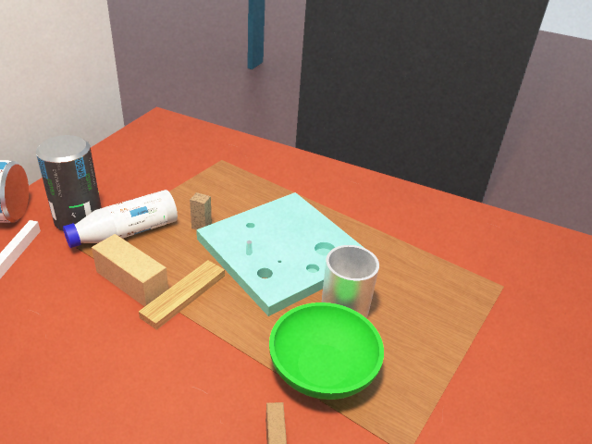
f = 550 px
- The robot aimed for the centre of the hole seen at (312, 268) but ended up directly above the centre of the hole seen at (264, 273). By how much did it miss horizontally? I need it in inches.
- 2.5 inches
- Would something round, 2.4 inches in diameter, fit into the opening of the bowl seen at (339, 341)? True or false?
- true
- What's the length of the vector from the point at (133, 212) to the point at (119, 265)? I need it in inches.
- 4.2 inches
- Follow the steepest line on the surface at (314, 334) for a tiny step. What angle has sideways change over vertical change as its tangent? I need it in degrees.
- 57°
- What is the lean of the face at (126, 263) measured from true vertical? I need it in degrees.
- 89°
